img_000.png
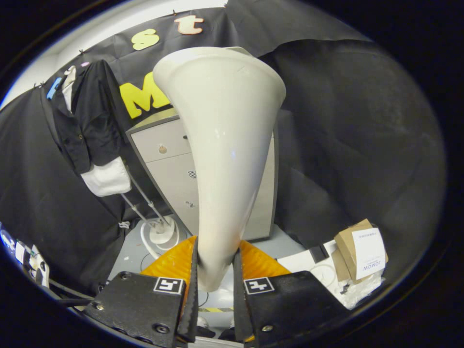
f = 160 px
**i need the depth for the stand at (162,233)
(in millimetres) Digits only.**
1026

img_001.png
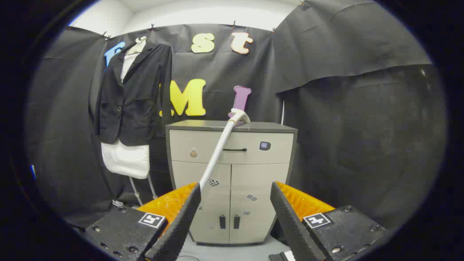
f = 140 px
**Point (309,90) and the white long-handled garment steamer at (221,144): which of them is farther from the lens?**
point (309,90)

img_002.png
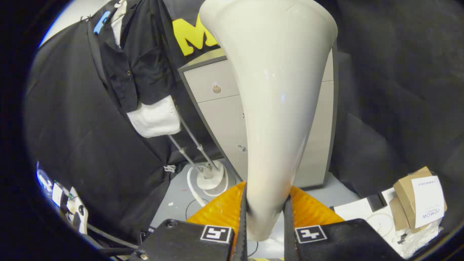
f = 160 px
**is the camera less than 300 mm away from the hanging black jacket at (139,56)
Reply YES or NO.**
NO

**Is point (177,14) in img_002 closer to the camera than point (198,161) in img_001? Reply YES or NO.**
NO

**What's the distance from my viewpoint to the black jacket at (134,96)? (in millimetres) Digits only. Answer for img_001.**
533

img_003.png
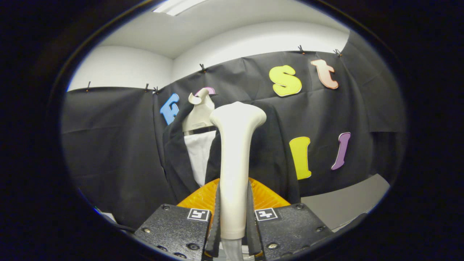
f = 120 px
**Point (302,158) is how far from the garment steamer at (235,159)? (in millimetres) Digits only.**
622

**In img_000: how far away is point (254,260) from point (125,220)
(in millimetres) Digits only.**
1883

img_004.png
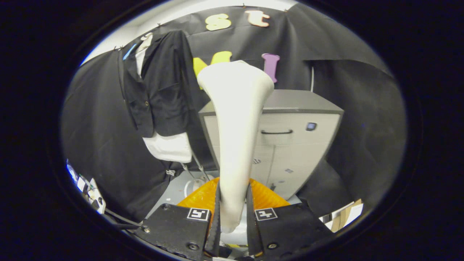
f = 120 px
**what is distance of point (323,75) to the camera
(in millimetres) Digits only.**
505

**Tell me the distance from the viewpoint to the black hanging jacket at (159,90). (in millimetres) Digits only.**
381

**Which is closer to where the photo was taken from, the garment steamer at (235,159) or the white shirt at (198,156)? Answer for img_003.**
garment steamer

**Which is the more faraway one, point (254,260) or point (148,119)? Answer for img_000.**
point (148,119)

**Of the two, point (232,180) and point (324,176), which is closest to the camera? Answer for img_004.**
point (232,180)

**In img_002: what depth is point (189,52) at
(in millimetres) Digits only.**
891

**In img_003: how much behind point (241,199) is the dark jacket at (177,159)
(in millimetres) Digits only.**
206

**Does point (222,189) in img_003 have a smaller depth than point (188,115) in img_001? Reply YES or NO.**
YES

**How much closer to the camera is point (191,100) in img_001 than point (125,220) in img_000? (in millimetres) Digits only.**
402

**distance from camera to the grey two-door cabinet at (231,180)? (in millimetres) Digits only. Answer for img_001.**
539

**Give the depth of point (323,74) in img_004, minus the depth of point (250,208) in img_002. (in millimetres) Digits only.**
395

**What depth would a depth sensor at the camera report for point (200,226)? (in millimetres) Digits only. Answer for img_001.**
578

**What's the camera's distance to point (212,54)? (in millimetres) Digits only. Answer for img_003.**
1015

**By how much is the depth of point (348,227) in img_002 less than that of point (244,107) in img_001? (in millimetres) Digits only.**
1019

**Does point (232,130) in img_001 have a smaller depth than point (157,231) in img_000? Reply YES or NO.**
YES

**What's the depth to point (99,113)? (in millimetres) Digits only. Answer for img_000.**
412

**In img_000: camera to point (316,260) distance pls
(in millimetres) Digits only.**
376

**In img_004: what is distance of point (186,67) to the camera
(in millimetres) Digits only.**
384

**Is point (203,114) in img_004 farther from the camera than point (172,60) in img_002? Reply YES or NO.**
NO

